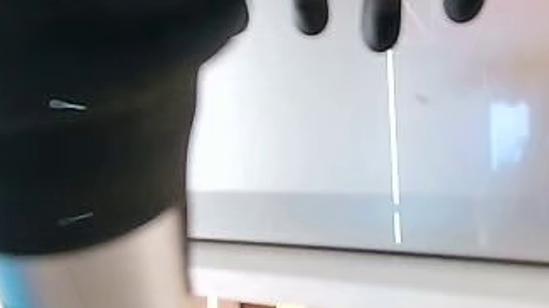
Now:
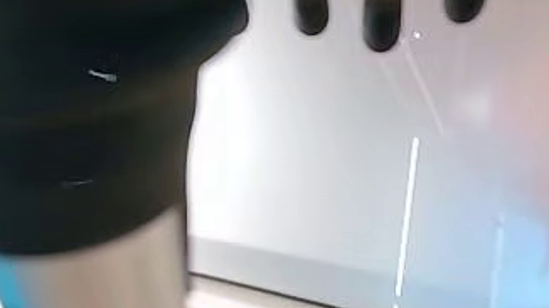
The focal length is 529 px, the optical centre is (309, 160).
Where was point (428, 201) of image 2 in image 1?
[337, 88]
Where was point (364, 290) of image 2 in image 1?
[279, 214]
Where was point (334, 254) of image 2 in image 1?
[238, 178]
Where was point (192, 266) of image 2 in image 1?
hidden
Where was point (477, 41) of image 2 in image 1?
out of view
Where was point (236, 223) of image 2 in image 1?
hidden
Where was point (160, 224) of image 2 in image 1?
on the gripper
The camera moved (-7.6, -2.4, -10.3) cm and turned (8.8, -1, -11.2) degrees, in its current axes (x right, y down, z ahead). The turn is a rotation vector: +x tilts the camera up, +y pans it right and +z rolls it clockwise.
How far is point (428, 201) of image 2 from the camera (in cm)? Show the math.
In image 1: (337, 88)
Lens distortion: small
Without the rotation = (337, 88) rotated by (-8.8, 1, 11.2) degrees = (351, 177)
Shift in x = 351 - 428 = -77 px
Pixels from centre = 351 - 309 = 42 px
Depth = (focal length · move right - pixels from centre · move ahead) / shift = (529 · (-7.6) - 42 · (-10.3)) / (-77) = (-4020.4 - (-432.6)) / (-77) = -3587.8 / (-77) = 46.6 cm
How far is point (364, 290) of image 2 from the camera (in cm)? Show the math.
In image 1: (279, 214)
Lens distortion: small
Without the rotation = (279, 214) rotated by (-8.8, 1, 11.2) degrees = (269, 291)
Shift in x = 269 - 364 = -95 px
Pixels from centre = 269 - 309 = -40 px
Depth = (focal length · move right - pixels from centre · move ahead) / shift = (529 · (-7.6) - (-40) · (-10.3)) / (-95) = (-4020.4 - 412) / (-95) = -4432.4 / (-95) = 46.7 cm
